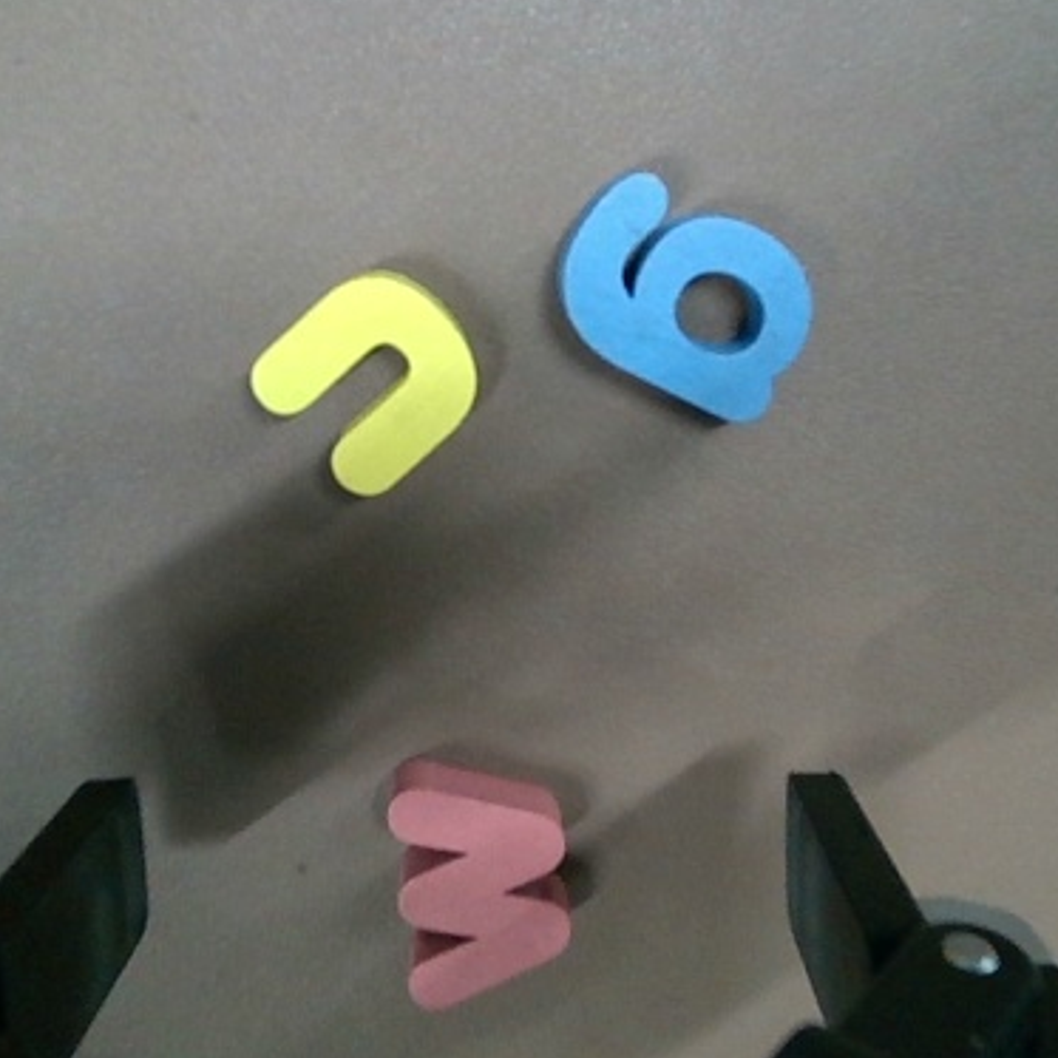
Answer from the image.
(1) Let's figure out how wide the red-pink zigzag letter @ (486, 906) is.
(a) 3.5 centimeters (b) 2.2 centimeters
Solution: b
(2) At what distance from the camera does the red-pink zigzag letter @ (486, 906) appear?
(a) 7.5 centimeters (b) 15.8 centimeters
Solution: b
